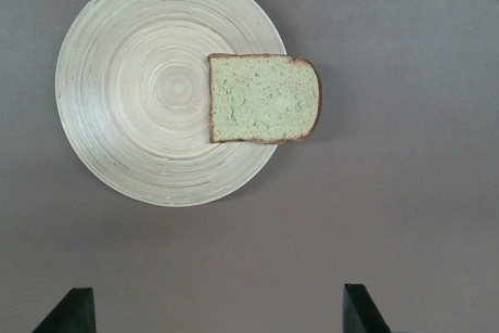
<question>Taking the bread located at (x=264, y=94) as the fixed target, in which direction, right or left, must the plate located at (x=131, y=67) travel within the frame?</question>
<answer>right</answer>
<question>Would the bread located at (x=264, y=94) be too wide for fingers opened to 200 millimeters? Reply YES or NO.</question>
<answer>NO</answer>
